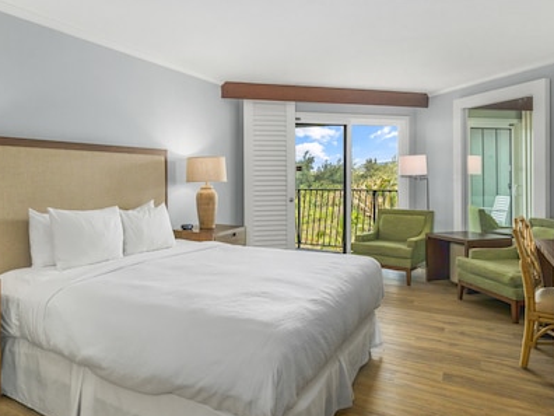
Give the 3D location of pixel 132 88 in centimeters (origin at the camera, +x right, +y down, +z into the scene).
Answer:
(-140, -115, 388)

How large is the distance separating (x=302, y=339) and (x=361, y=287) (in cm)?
101

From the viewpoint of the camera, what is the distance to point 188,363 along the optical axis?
167cm

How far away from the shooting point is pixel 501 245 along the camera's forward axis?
4.97 metres

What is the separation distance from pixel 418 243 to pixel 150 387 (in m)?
4.14

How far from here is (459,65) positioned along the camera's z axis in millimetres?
4843

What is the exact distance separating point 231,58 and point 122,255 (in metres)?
2.36

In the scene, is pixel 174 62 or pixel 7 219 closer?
pixel 7 219

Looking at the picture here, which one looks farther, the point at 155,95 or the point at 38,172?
the point at 155,95

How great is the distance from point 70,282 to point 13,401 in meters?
0.79

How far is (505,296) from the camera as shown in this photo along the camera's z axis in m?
4.00

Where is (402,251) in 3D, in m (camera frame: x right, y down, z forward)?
(1.42, 0.49, 5.11)

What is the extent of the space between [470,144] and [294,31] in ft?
11.2

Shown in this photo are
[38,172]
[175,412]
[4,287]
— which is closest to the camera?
[175,412]

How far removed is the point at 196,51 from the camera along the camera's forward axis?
3.99 meters

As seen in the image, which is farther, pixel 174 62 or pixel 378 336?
pixel 174 62

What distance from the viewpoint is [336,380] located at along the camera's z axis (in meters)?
2.26

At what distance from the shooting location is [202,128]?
4.91m

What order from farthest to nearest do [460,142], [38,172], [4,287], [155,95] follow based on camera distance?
[460,142] > [155,95] > [38,172] > [4,287]

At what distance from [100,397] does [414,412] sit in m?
1.64

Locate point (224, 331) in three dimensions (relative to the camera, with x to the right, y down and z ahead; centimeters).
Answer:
(-22, 49, 170)

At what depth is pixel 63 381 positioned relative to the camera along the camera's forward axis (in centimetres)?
207

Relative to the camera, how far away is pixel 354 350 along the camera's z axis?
104 inches
